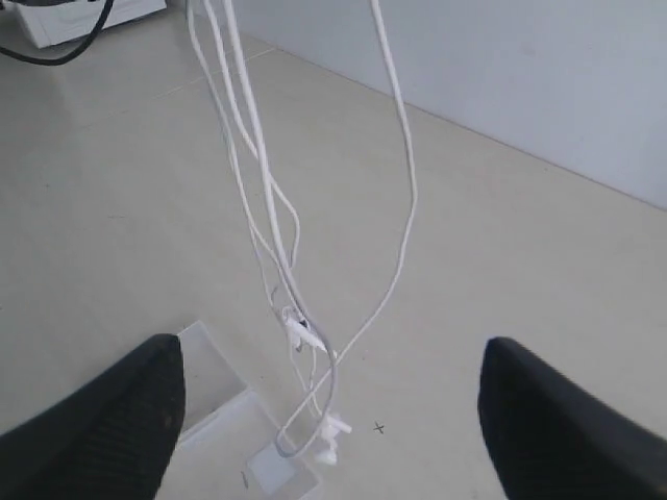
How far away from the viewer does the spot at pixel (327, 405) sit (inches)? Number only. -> 16.1
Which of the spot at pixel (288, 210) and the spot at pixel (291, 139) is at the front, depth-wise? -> spot at pixel (288, 210)
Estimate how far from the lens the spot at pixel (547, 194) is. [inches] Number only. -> 22.8
